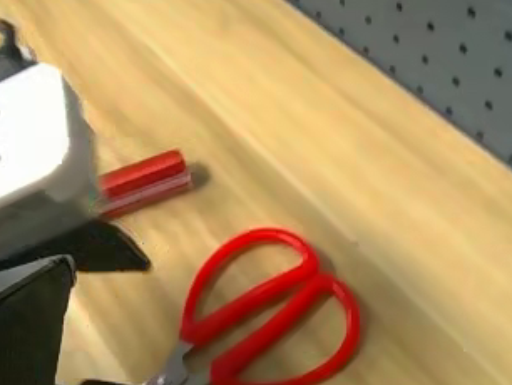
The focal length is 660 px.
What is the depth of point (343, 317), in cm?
33.2
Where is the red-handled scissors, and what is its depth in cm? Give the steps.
Position in the image: (303, 283)
Edges: (183, 312), (358, 312)
Apparent span = 358 - 183 = 175 px
True span ≈ 8.8 cm
Distance from the camera = focal length · true span / apparent span = 660 · 8.8 / 175 = 33.2 cm
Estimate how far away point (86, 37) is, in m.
0.484
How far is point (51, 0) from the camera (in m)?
0.517
